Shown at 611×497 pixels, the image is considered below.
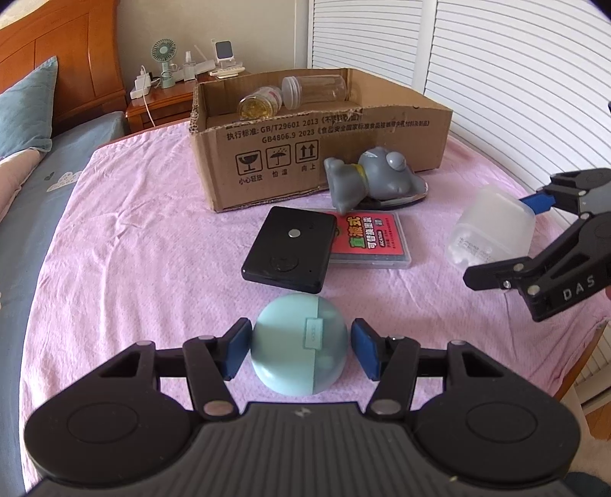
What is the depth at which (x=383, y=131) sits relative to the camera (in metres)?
0.229

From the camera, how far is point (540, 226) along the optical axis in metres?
0.231

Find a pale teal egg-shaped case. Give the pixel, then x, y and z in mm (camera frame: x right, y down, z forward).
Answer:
[298,344], at (-2, 41, 129)

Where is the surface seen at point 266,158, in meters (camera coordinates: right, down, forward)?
(-0.028, -0.077, 0.214)

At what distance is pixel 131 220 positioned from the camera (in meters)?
0.233

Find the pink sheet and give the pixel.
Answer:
[134,229]

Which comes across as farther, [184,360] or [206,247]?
[206,247]

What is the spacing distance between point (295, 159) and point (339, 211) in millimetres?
57

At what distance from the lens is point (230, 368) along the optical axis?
0.099m

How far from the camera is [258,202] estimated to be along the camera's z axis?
0.241 metres

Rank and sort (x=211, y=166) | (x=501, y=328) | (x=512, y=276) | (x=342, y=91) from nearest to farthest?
(x=512, y=276)
(x=501, y=328)
(x=211, y=166)
(x=342, y=91)

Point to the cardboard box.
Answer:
(306, 153)

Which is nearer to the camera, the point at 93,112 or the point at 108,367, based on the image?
the point at 108,367

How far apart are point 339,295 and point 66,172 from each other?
72.0 cm

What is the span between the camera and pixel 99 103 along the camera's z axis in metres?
0.744

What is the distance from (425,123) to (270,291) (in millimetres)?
212

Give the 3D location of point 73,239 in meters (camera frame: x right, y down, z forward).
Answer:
(-0.231, -0.018, 0.219)

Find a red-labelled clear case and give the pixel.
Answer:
(370, 241)

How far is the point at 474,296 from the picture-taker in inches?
6.98

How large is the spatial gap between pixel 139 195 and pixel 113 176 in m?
0.087

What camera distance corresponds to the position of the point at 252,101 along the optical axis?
0.993ft
